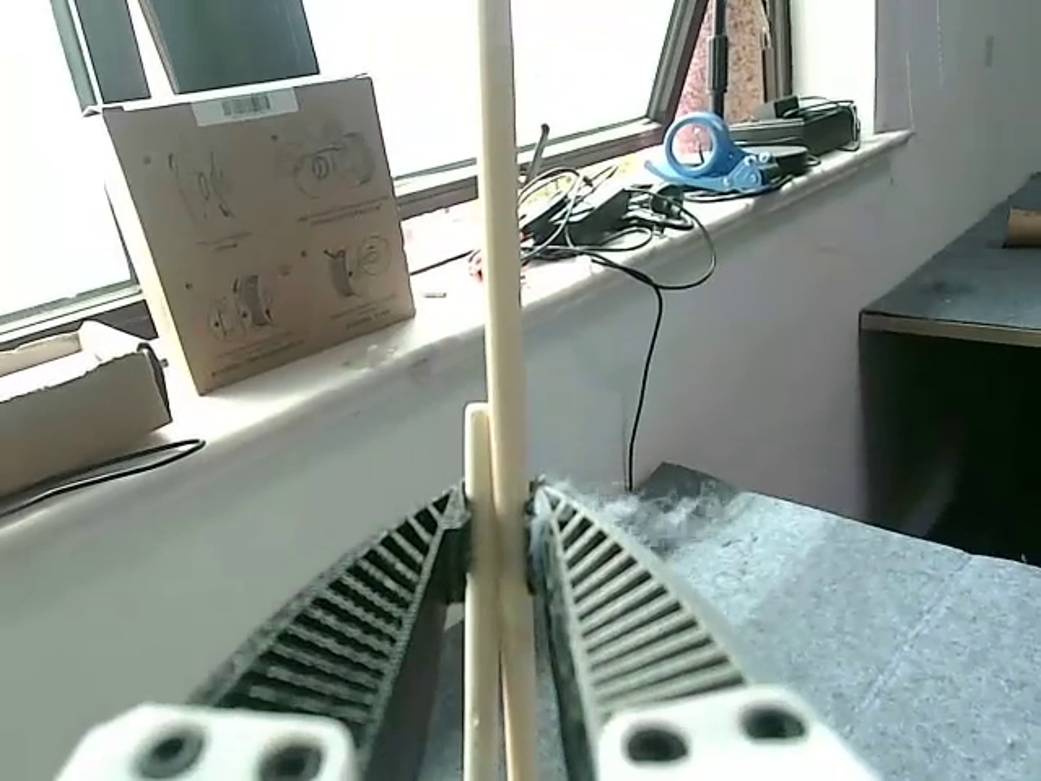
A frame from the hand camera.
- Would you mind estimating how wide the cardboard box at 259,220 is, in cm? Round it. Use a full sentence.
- From the image, the width of the cardboard box at 259,220 is estimated at 19 cm.
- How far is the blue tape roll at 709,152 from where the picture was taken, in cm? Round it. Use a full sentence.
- The blue tape roll at 709,152 lies at roughly 88 cm from the camera.
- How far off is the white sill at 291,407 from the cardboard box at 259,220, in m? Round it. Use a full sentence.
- In the real scene, the cardboard box at 259,220 and the white sill at 291,407 are separated by 0.13 m, point to point.
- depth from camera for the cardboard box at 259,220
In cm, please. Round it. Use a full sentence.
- The distance from the camera to the cardboard box at 259,220 is 50 cm.
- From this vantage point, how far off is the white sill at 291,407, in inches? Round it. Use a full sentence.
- Along the camera's viewing axis, the white sill at 291,407 is 19 in out.
